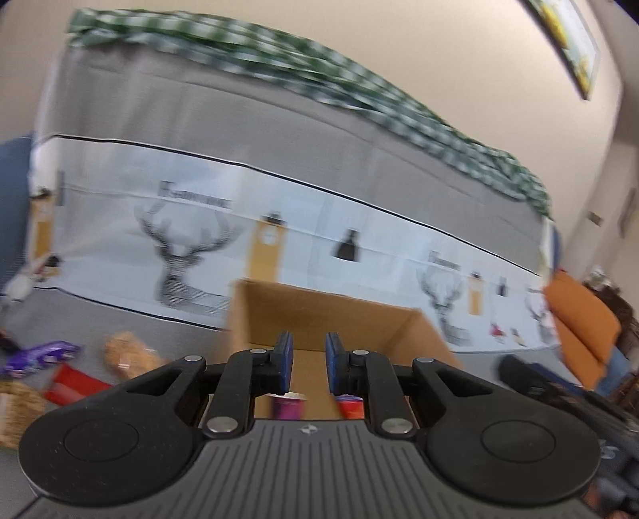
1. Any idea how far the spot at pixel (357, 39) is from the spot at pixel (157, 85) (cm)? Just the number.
50.9
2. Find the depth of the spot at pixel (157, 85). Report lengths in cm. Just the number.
39.1
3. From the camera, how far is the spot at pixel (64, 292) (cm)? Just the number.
32.4
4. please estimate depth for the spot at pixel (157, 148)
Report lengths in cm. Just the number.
43.4
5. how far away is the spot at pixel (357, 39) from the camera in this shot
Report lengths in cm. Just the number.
59.0
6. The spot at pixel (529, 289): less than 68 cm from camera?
No.
